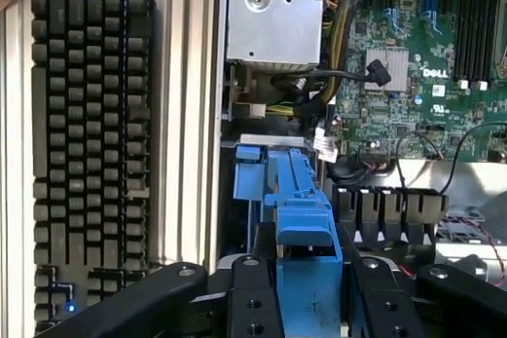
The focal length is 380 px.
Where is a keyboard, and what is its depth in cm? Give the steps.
Pixel: (92, 154)
Edge pixels: (33, 163), (149, 163)
Span in the image = 149 - 33 = 116 px
Physical span ≈ 12.1 cm
Depth = focal length * physical span / span in the image = 380 * 12.1 / 116 = 39.6 cm
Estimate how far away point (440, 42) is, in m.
0.405
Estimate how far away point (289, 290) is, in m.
0.116
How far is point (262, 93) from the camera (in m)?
0.404
